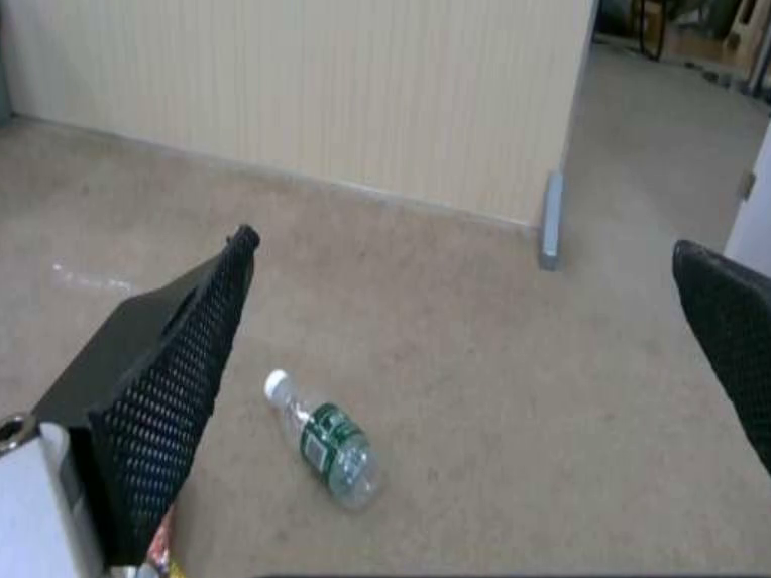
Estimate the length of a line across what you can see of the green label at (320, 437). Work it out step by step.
True size ≈ 4.8 cm
Endpoints: (304, 426), (339, 449)
Size in pixels = √((339 − 304)² + (449 − 426)²) = 42 px
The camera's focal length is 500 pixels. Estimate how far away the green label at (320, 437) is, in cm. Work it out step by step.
Distance from the camera = focal length × true size ÷ size in pixels = 500 × 4.8 ÷ 42 = 57.1 cm
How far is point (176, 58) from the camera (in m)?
1.05
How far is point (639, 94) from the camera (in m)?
2.32
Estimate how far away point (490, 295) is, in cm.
90.6
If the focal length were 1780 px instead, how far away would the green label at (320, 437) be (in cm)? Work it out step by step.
Distance from the camera = focal length × true size ÷ size in pixels = 1780 × 4.8 ÷ 42 = 203.4 cm
